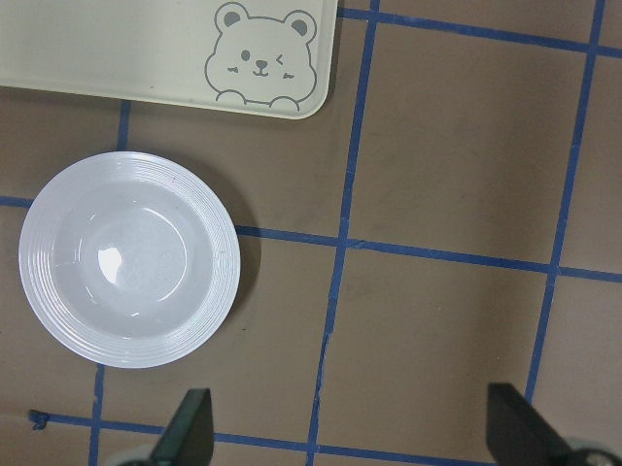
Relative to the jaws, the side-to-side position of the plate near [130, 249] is 20.7cm to the left.
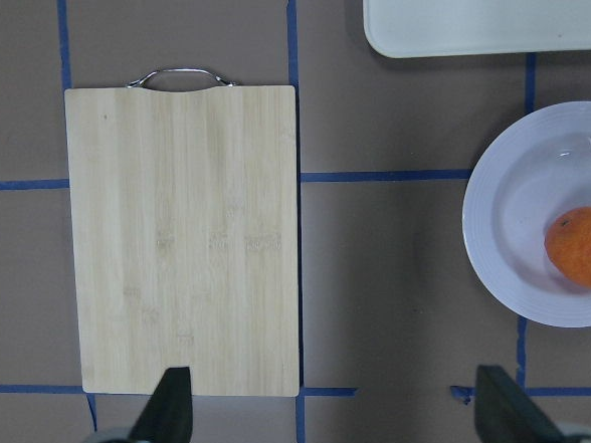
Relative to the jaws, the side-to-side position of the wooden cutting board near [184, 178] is 12.9cm to the left.
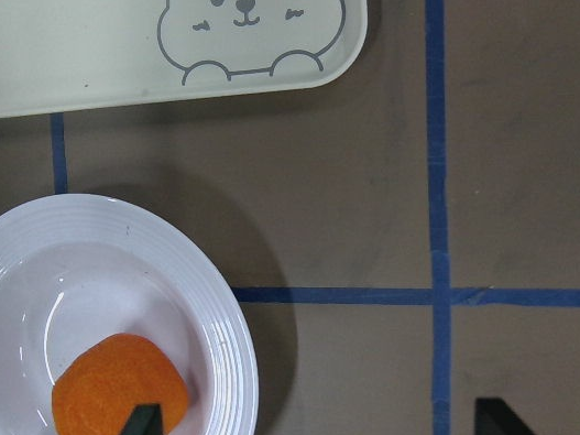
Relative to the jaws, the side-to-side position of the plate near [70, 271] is 14.5cm to the left.
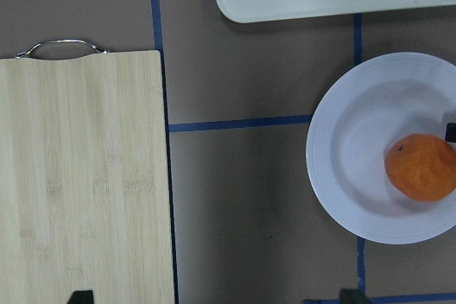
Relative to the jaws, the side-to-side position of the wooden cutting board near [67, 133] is 15.4cm to the left.
